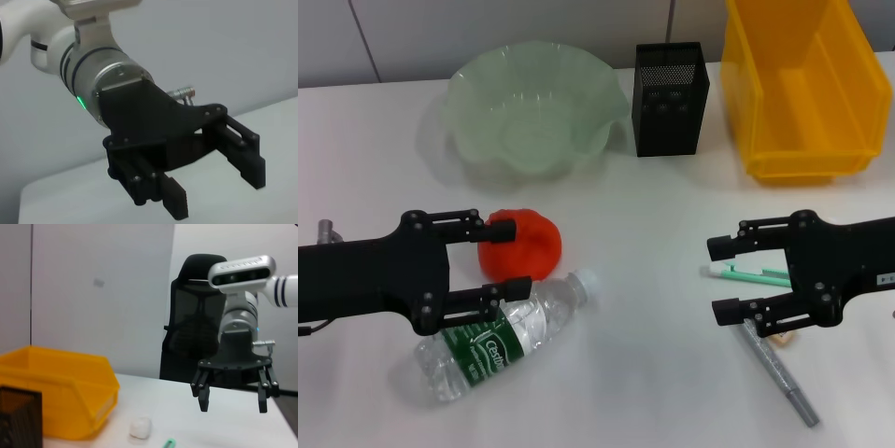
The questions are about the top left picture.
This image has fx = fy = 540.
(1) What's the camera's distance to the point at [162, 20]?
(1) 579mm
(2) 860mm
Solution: 2
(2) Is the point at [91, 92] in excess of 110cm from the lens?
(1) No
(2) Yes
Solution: 1
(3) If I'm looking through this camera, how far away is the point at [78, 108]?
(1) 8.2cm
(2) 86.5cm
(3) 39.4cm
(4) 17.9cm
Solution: 2
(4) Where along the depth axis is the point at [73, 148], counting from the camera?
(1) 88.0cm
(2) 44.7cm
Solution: 1
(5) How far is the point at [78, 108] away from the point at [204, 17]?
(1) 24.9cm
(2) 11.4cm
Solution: 1
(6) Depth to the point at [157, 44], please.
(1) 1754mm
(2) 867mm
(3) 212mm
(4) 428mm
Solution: 2
